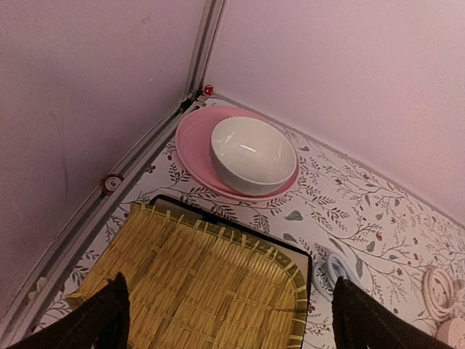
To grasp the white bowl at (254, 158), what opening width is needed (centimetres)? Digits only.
11.6
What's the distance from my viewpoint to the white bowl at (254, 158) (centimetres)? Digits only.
35.1
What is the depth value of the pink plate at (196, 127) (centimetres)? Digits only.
38.3
